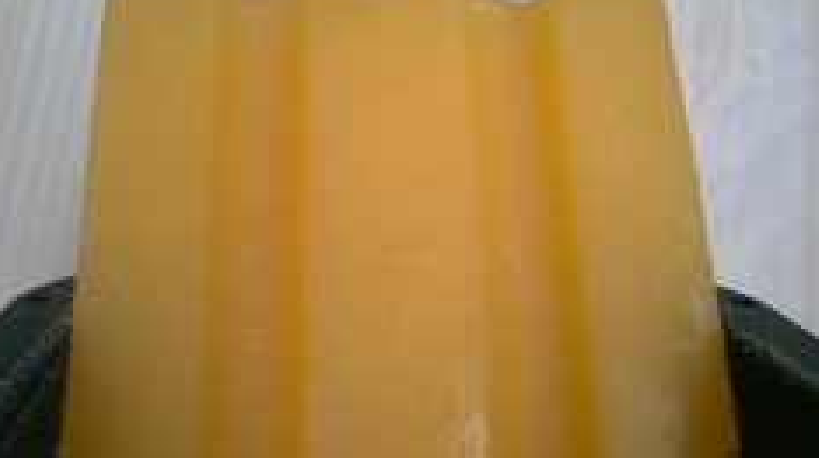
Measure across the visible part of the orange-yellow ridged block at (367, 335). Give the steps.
Actual size ~ 6.6 cm
Edges: (75, 335), (719, 335)
Size in the image = 719 - 75 = 644 px
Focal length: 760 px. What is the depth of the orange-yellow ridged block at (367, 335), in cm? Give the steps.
Distance = focal length * actual size / size in the image = 760 * 6.6 / 644 = 7.8 cm
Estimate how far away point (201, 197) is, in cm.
8.1
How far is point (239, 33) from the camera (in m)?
0.086
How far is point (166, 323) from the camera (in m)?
0.078
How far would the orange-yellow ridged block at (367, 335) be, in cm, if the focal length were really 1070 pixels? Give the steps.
Distance = focal length * actual size / size in the image = 1070 * 6.6 / 644 = 11.0 cm
